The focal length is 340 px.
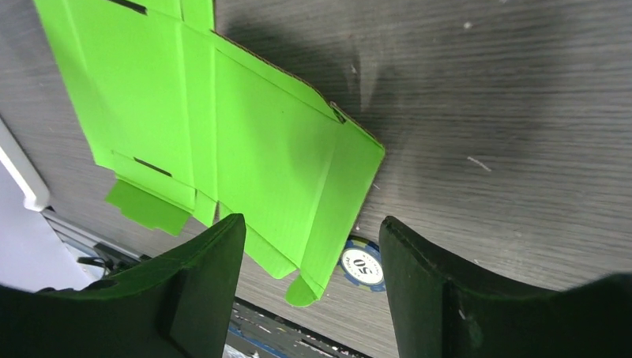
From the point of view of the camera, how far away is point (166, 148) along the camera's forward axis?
0.793 feet

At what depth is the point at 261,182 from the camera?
0.668 ft

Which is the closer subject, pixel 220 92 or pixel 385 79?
pixel 385 79

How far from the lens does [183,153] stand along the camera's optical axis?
237 millimetres

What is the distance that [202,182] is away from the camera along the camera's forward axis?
24.7 cm

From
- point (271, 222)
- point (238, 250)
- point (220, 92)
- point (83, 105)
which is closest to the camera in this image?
point (238, 250)

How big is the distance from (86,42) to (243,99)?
0.380 ft

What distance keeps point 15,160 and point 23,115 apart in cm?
10.7

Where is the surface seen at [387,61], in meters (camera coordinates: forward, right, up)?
(0.129, 0.027, 0.044)

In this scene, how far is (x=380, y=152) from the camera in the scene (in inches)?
5.32

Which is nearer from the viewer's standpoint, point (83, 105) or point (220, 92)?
point (220, 92)

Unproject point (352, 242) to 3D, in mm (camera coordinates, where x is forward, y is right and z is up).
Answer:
(192, 21, -36)

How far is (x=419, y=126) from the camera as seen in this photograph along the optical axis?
0.136m

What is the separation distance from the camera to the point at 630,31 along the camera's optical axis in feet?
0.294

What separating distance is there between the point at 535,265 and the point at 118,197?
0.292 m

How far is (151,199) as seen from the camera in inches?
11.07

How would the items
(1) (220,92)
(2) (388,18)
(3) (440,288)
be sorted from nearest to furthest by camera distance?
1. (3) (440,288)
2. (2) (388,18)
3. (1) (220,92)

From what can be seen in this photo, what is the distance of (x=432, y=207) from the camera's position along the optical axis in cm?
15.3

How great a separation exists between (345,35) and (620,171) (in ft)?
0.340

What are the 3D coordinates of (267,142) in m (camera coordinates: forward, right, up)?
(0.182, -0.026, 0.019)

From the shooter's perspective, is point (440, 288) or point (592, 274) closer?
point (440, 288)

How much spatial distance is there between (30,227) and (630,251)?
0.814 metres

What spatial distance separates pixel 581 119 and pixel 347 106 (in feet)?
0.272
